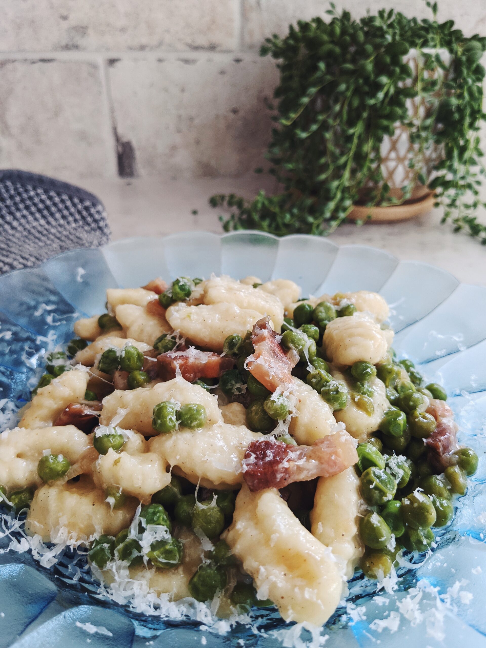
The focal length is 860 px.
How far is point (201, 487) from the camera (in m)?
0.217
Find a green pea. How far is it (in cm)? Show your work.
Location: (247, 597)
Endpoints: (232, 591), (272, 605)
Apparent size = sqrt((272 - 232)^2 + (605 - 591)^2) = 42 px
True size: about 1.0 cm
Distance from the camera = focal length * true size / apparent size = 860 * 1.0 / 42 = 20.5 cm
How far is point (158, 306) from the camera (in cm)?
26.0
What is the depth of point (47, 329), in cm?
27.7
